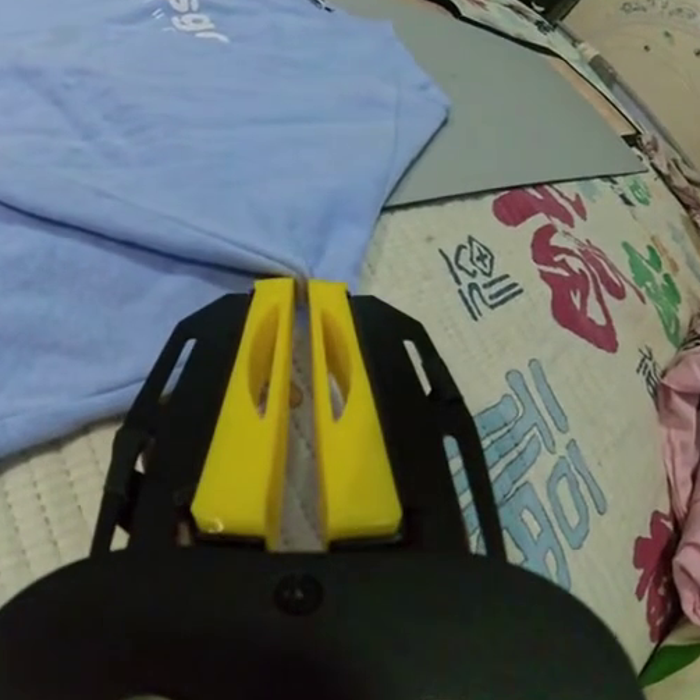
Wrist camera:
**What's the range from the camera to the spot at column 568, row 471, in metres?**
From the lens, the spot at column 568, row 471 is about 0.351 m away.

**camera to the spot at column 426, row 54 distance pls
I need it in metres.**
Relative to the camera, the spot at column 426, row 54 sits at a depth of 0.628 m.

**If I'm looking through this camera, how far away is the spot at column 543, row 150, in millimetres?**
From where the picture was taken, the spot at column 543, row 150 is about 648 mm away.

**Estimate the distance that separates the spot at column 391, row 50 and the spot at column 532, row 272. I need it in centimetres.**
Straight-line distance, the spot at column 391, row 50 to the spot at column 532, row 272: 43.0 cm.

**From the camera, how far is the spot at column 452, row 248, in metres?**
The spot at column 452, row 248 is at a depth of 0.394 m.

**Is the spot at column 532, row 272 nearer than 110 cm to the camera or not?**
yes

